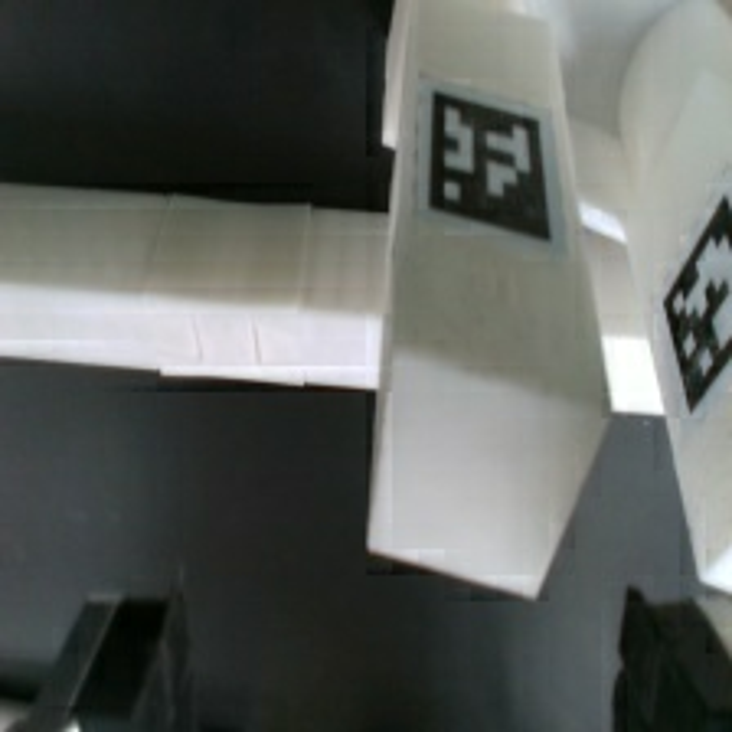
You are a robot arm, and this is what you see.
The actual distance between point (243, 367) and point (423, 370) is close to 116 millimetres.
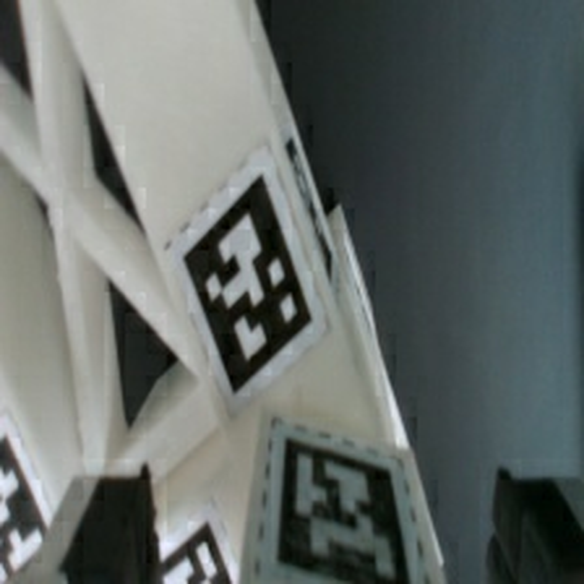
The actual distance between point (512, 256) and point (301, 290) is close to 132 millimetres.
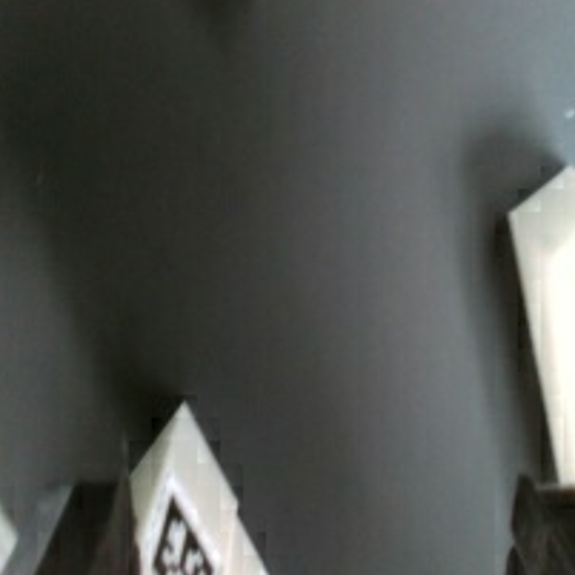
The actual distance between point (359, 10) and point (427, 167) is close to 37 millimetres.
